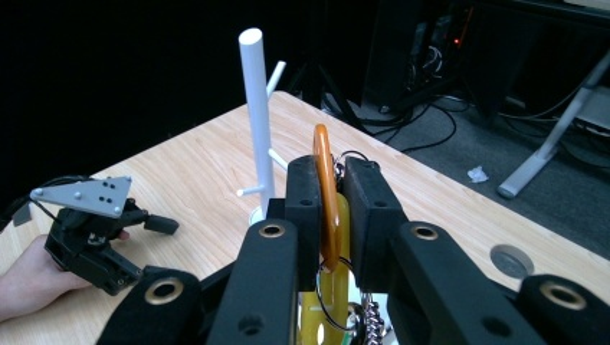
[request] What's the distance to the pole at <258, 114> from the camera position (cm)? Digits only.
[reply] 30
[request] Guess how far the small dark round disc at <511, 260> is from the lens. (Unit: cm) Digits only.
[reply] 40
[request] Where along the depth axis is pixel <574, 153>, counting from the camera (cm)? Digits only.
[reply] 154
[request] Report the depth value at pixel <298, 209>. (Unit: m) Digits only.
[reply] 0.08
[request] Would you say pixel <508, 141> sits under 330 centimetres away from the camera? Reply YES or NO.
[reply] YES
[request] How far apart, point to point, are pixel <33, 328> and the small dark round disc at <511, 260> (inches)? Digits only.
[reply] 22
